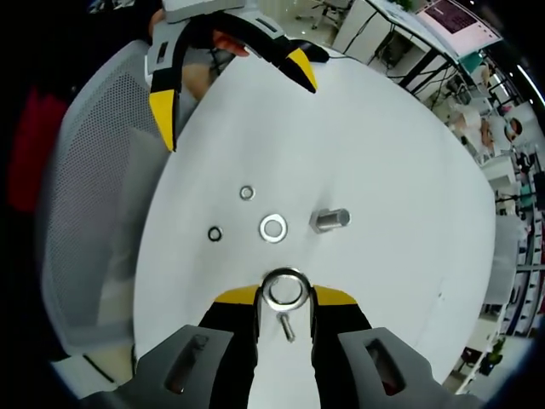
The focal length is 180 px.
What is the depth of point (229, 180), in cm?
22.9
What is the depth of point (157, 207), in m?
0.212
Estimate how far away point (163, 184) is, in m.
0.217
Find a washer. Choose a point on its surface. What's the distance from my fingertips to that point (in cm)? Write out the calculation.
Where the fingertips would meet: pixel (284, 291), depth ≈ 12.5 cm
Washer: pixel (273, 217), depth ≈ 22.9 cm
Ahead = object depth − fingertip depth = 22.9 − 12.5 = 10.4 cm
Right of the fingertips ≈ -1.1 cm
Down from the fingertips ≈ -5.0 cm
Distance = √(ahead² + right² + down²) = √(10.4² + (-1.1)² + (-5.0)²) = 11.6 cm
